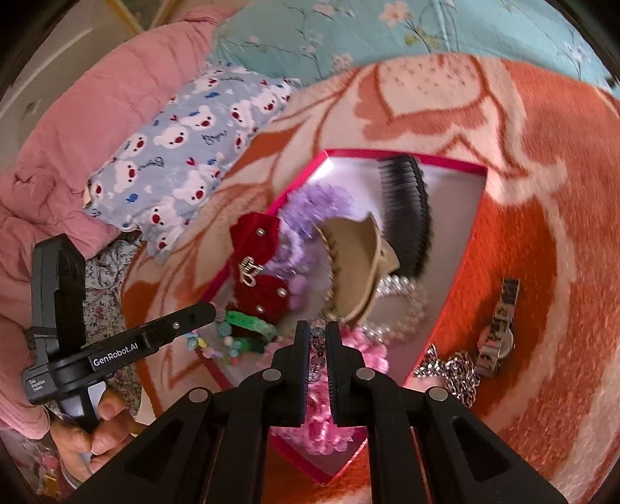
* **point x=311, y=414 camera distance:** 118 mm
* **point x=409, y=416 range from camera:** 62 mm
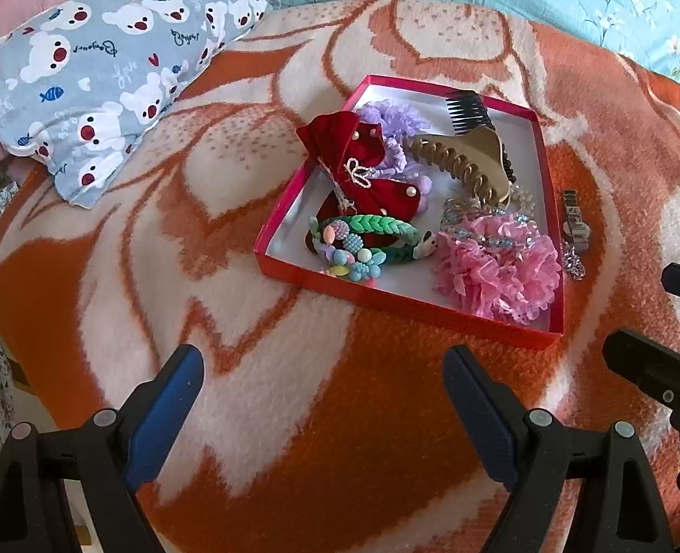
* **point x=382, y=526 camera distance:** 140 mm
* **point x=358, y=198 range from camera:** 239 mm
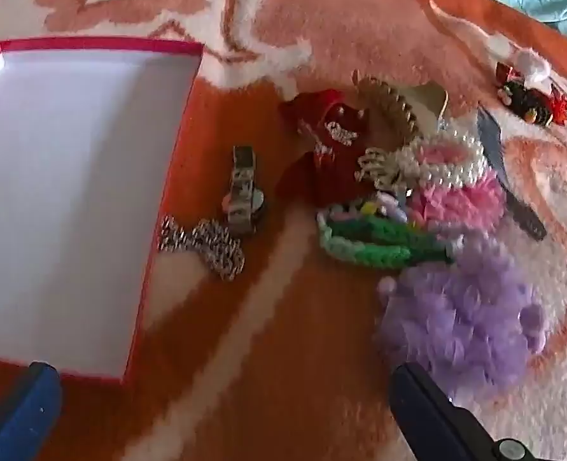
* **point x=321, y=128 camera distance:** 271 mm
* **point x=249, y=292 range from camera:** 217 mm
